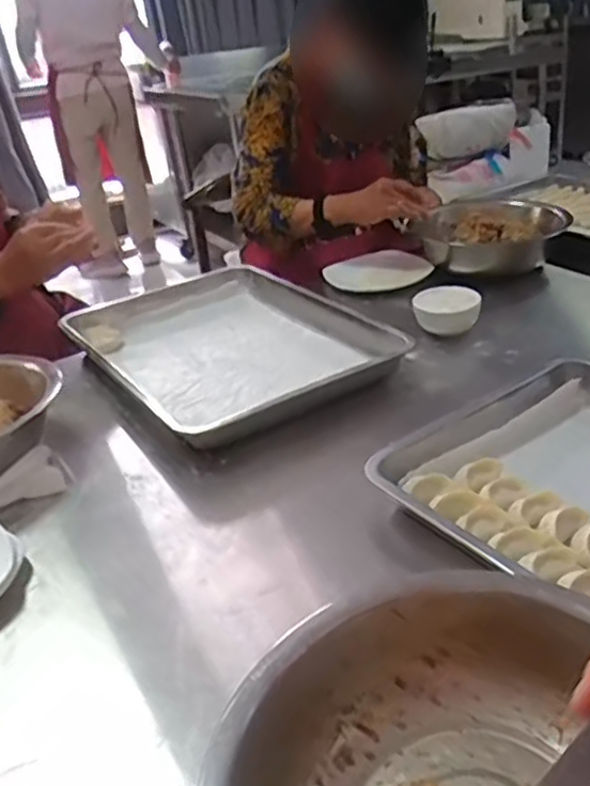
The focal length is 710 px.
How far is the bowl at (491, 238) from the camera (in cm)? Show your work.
Opposite edges: (412, 226), (569, 226)
Real size ≈ 28.5 cm
Apparent size = 569 − 412 = 157 px
Distance = focal length × real size / apparent size = 710 × 28.5 / 157 = 128.9 cm
